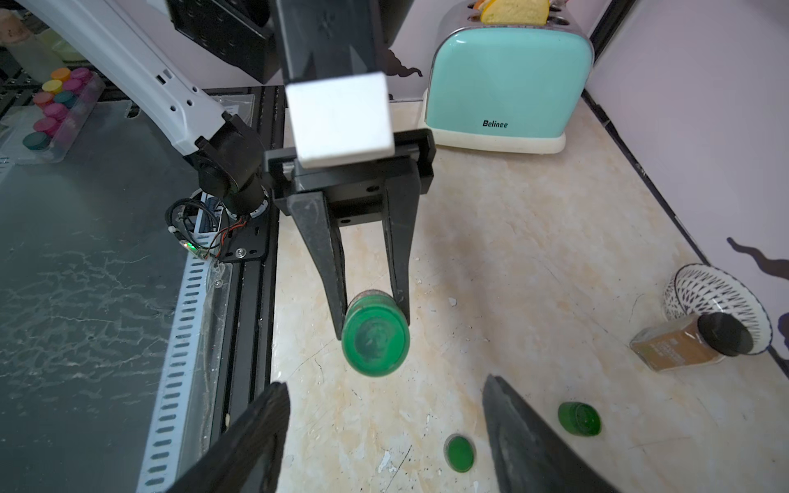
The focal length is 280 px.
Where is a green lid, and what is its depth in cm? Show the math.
Location: (376, 339)
Edge pixels: (342, 333), (409, 333)
Span in pixels = 409 − 342 = 67 px
Real span ≈ 3.3 cm
Depth = focal length × real span ÷ span in pixels = 280 × 3.3 ÷ 67 = 13.8 cm
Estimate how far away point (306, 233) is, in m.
0.148
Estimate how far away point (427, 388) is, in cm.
35.6
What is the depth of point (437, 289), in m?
0.422
